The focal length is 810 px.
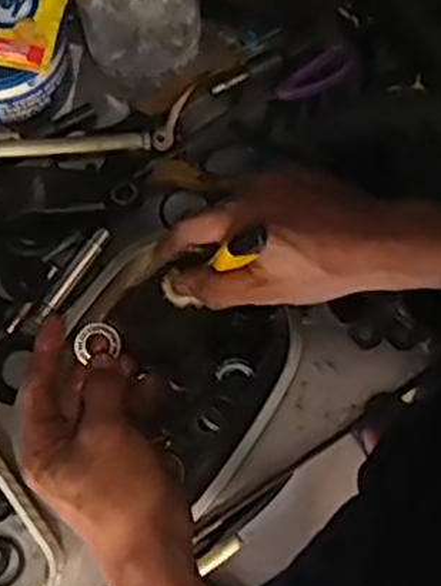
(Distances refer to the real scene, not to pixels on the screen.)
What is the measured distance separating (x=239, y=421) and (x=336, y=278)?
153mm

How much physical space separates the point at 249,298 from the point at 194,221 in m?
0.058

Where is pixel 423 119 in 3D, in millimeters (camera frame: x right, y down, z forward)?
(141, -121, 561)

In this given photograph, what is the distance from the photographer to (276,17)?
639mm

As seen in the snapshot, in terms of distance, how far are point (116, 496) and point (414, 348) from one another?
0.262m

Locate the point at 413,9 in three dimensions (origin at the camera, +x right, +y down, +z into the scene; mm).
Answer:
(146, -215, 605)

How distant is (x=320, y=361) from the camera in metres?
0.601

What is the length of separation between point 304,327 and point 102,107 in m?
0.239

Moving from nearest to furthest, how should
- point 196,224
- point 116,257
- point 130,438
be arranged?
point 130,438, point 196,224, point 116,257

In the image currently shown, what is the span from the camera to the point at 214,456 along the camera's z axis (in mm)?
575

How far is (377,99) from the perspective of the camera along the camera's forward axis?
56.3cm

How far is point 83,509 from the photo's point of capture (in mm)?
443

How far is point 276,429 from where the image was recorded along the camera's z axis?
0.591 m

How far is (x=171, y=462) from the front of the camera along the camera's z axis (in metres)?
0.572

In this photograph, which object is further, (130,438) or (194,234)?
(194,234)

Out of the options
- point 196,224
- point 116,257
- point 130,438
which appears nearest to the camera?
point 130,438

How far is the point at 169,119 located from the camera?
61.4 cm

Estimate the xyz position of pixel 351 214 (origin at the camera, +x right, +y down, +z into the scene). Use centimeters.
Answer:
(7.6, -4.6, 47.0)

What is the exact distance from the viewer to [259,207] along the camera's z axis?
480mm

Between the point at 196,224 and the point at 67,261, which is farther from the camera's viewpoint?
the point at 67,261

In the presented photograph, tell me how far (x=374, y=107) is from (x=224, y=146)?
13.3 centimetres

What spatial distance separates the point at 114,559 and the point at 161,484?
4.8cm
